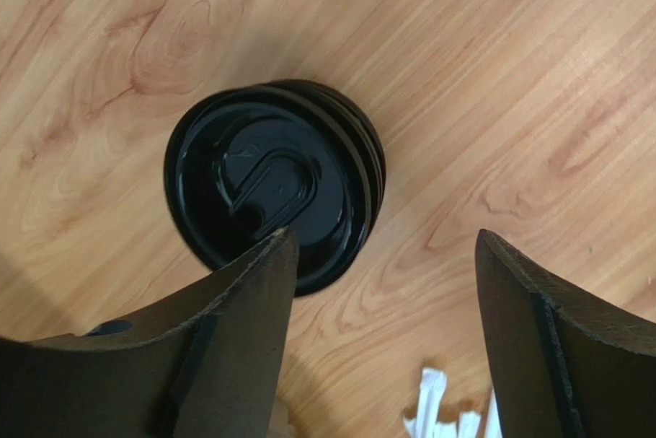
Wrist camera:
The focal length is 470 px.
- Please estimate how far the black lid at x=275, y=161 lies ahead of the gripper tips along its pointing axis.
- Approximately 6.2 centimetres.
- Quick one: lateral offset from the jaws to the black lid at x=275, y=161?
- 5.1 centimetres to the left.
